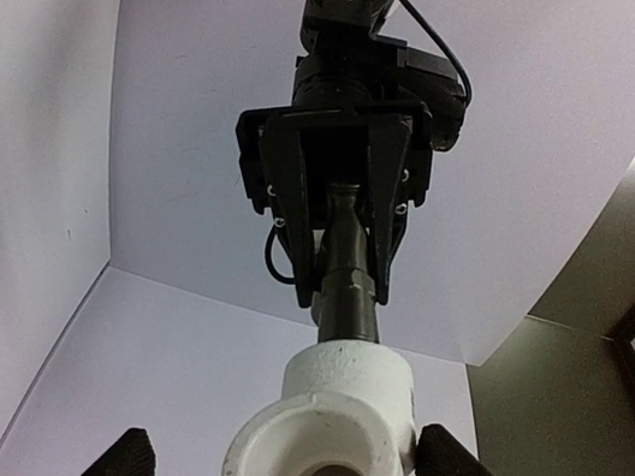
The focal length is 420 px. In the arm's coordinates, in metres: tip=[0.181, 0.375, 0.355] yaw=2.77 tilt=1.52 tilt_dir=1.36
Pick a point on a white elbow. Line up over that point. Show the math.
White elbow: at (319, 430)
Spot straight below the gripper: left of the image
Error right in the image: about 0.012 m
Error up in the image: about 0.007 m
Image right, in the arm's axes = (cos(yaw), sin(yaw)) = (cos(2.77), sin(2.77)) = (-0.932, 0.363)
Image up, in the arm's axes = (-sin(yaw), cos(yaw)) = (-0.363, -0.932)
Move = error right * image right + error up * image up = 0.012 * (-0.932, 0.363) + 0.007 * (-0.363, -0.932) = (-0.014, -0.002) m
Goal = tip + move = (0.181, 0.375) + (-0.014, -0.002) = (0.167, 0.373) m
Length of the move = sqrt((-0.014)^2 + (-0.002)^2) = 0.014 m
Lined up before moving (within 0.02 m)? 0.014 < 0.02, so yes
